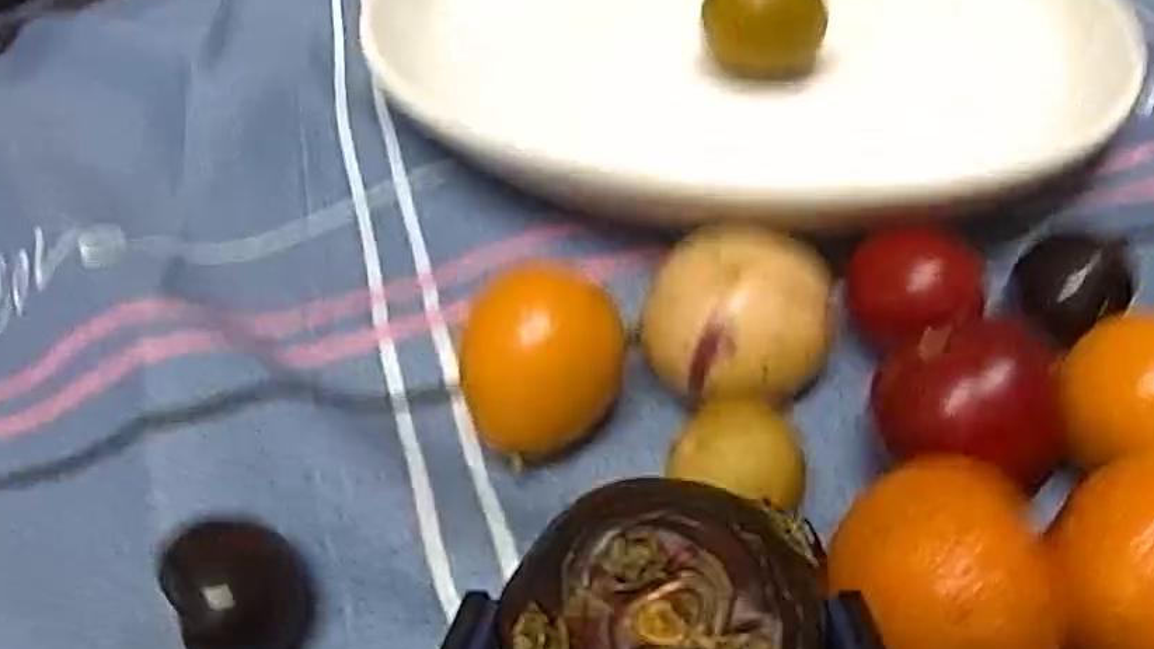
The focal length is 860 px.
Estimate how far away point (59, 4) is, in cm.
36.5
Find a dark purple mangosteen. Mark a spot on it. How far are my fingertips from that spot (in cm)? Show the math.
Where the fingertips would meet: pixel (654, 615), depth ≈ 13.1 cm
Dark purple mangosteen: pixel (661, 568), depth ≈ 10.7 cm
Forward = object depth − fingertip depth = 10.7 − 13.1 = -2.4 cm
Right of the fingertips ≈ 0.1 cm
Down from the fingertips ≈ -1.2 cm
Total distance = √(forward² + right² + down²) = √((-2.4)² + 0.1² + (-1.2)²) = 2.7 cm
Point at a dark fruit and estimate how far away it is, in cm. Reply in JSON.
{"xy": [236, 596], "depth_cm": 14.0}
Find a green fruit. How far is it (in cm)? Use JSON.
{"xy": [766, 21], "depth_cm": 23.5}
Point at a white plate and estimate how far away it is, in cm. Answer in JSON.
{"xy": [520, 91], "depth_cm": 25.5}
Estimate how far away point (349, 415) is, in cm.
18.3
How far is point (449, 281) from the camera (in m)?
0.21
